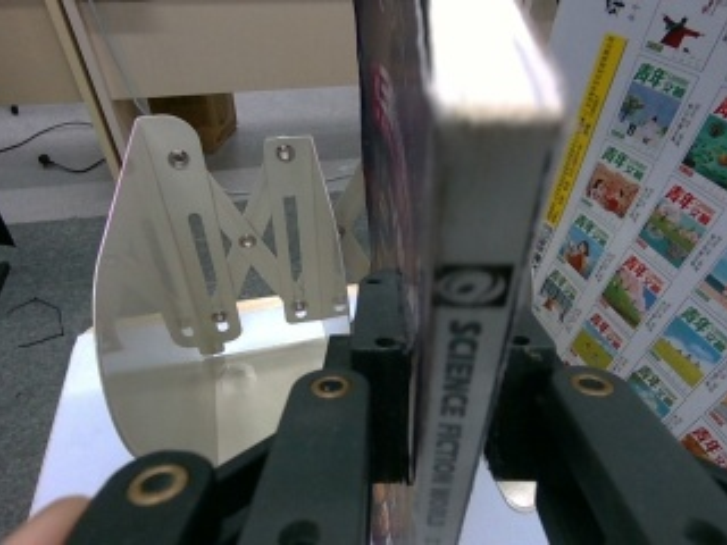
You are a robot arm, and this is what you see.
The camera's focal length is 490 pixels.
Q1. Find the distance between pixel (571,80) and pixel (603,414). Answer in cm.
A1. 18.9 cm

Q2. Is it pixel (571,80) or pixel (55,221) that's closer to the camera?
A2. pixel (571,80)

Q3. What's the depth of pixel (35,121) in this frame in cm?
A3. 191.2 cm

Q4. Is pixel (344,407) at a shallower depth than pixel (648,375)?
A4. yes

